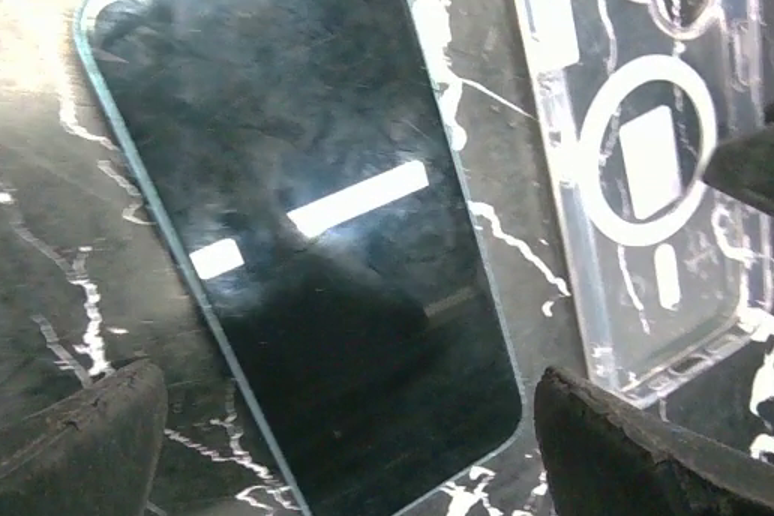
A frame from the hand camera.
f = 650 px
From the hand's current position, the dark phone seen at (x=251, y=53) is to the left.
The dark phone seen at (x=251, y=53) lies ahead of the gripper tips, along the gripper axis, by 52 millimeters.
